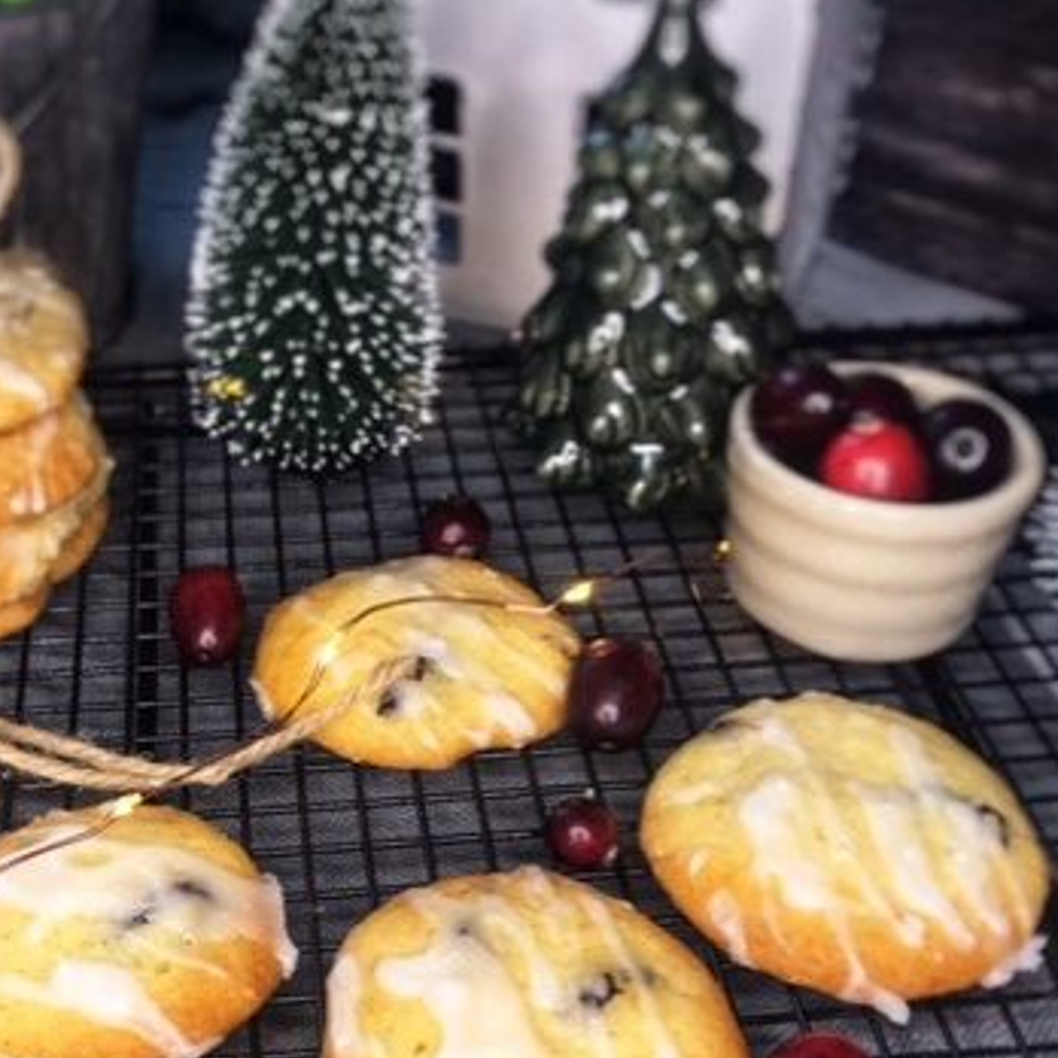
Euclidean distance the green ornament at (655,281) to the bowl of cranberry at (874,506) (millimetres): 63
lens-to-green ornament at (655,281) distance (millimetres): 480
the bowl of cranberry at (874,506) range from camera (millimetres): 447
pixel (530,916) ↔ pixel (56,77) distance (millimetres): 222
pixel (56,77) z distance from camera (millimetres): 529
